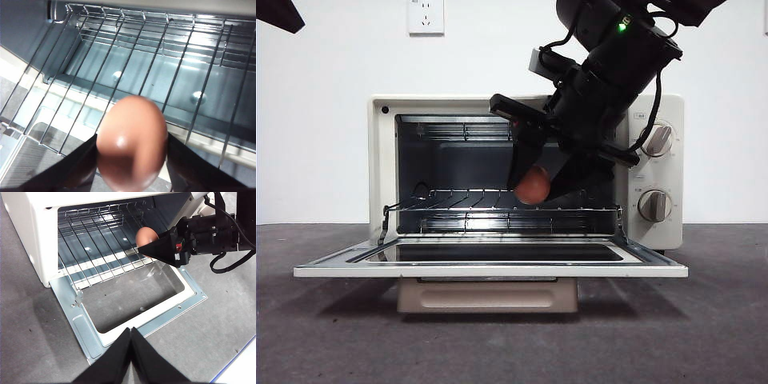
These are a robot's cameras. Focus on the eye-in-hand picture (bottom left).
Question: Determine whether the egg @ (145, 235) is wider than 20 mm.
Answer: yes

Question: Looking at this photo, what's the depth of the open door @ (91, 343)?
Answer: 308 mm

